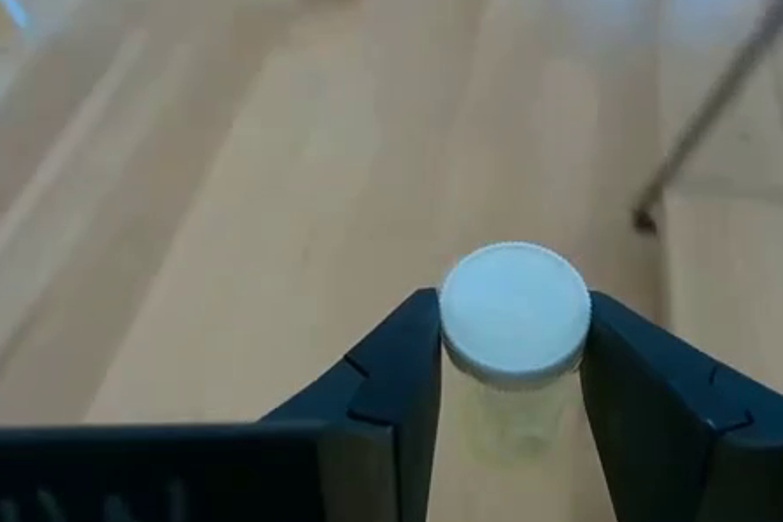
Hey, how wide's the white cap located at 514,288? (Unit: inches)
approximately 1.0 inches
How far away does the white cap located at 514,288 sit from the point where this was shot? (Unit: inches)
approximately 3.9 inches
